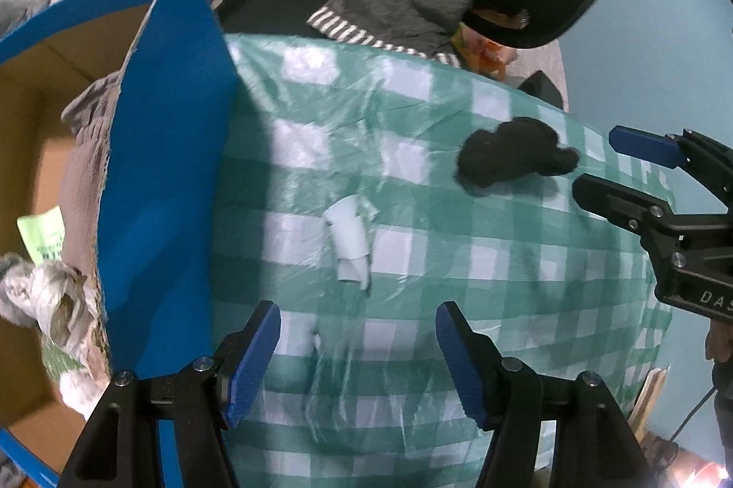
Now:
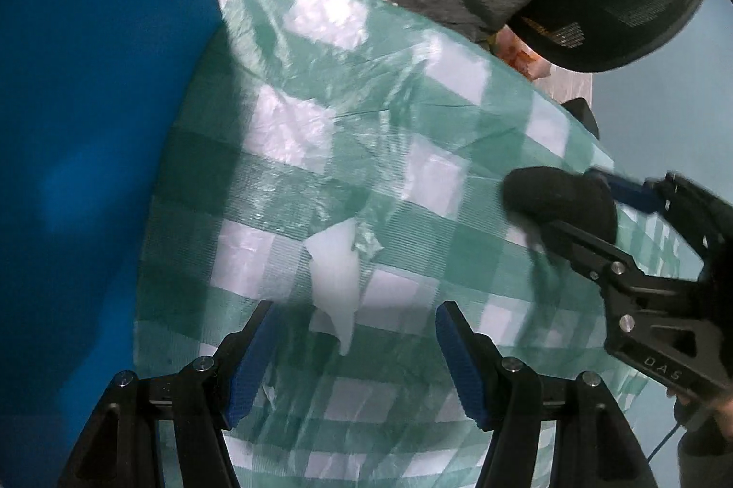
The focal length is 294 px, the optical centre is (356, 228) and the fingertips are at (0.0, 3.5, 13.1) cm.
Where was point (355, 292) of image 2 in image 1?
[365, 246]
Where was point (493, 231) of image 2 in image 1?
[462, 189]
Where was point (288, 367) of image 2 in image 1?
[326, 314]
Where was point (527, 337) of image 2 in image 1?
[519, 272]
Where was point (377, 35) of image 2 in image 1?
[345, 69]
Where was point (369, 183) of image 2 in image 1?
[360, 170]
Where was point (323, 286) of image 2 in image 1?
[342, 245]
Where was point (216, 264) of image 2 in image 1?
[264, 244]
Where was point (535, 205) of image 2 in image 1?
[491, 164]
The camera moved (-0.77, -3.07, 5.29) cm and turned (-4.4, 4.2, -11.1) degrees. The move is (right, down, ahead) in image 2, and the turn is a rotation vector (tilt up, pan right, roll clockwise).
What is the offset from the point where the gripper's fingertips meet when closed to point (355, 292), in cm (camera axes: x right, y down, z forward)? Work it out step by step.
In image 1: (365, 246)
Lens distortion: small
With the camera's turn undone = (365, 246) rotated by (4.4, -4.2, 11.1) degrees = (342, 223)
Disparity in y = 223 − 292 = -69 px
Pixels from centre = 223 − 228 = -5 px
Depth = (focal length × move down − pixels from centre × move ahead) / disparity = (294 × (-3.07) − (-5) × 5.29) / (-69) = (-902.58 − (-26.45)) / (-69) = -876.13 / (-69) = 12.7 cm
Right of the camera = (x − centre x) × depth / focal length = (355 − 356) × 12.7 / 294 = 0.0 cm
Down from the camera = (y − centre y) × depth / focal length = (292 − 228) × 12.7 / 294 = 2.8 cm
From the fingertips = (right, down, depth) − fingertips = (0.0, 2.8, 12.7) − (0.0, 3.5, 13.1) = (0.0, -0.7, -0.4) cm
Between the fingers? yes
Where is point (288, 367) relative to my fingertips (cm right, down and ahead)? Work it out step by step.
In image 1: (326, 314)
Lens distortion: too large to triangulate
Depth by eye ≈ 12.5 cm
Right of the camera ≈ -3.2 cm
Down from the camera ≈ 6.5 cm
From the fingertips = (right, down, depth) − fingertips = (-3.2, 6.5, 12.5) − (0.0, 3.5, 13.1) = (-3.2, 3.0, -0.6) cm
Between the fingers? no
